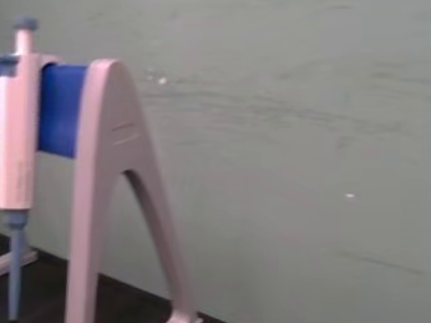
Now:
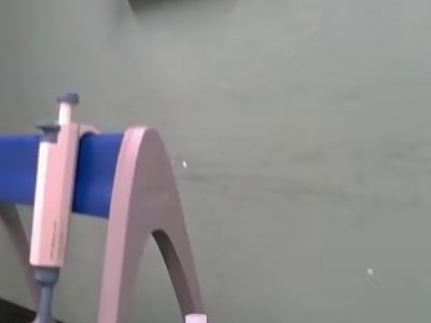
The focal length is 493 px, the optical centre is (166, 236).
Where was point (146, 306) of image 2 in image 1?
[126, 227]
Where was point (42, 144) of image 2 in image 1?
[0, 78]
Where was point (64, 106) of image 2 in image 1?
[22, 34]
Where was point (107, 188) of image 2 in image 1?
[73, 127]
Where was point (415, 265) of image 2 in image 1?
[394, 190]
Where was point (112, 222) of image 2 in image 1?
[79, 164]
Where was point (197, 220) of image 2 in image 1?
[176, 141]
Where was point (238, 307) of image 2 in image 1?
[218, 229]
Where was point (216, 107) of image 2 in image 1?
[195, 19]
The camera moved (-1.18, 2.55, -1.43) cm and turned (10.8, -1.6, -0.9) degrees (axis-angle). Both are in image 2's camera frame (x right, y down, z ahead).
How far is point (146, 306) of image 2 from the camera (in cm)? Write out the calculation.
Match in image 1: (126, 227)
Lens distortion: small
With the camera's turn undone = (126, 227) rotated by (-10.8, 1.6, 0.9) degrees = (139, 320)
Disparity in y = 320 - 306 = 14 px
Pixels from centre = 320 - 236 = 84 px
Depth = (focal length * move down - pixels from centre * move ahead) / disparity = (493 * 2.55 - 84 * (-1.43)) / 14 = (1257.15 - (-120.12)) / 14 = 1377.27 / 14 = 98.4 cm
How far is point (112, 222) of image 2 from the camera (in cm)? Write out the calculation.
Match in image 1: (79, 164)
Lens distortion: small
With the camera's turn undone = (79, 164) rotated by (-10.8, 1.6, 0.9) degrees = (94, 256)
Disparity in y = 256 - 222 = 34 px
Pixels from centre = 256 - 236 = 20 px
Depth = (focal length * move down - pixels from centre * move ahead) / disparity = (493 * 2.55 - 20 * (-1.43)) / 34 = (1257.15 - (-28.6)) / 34 = 1285.75 / 34 = 37.8 cm
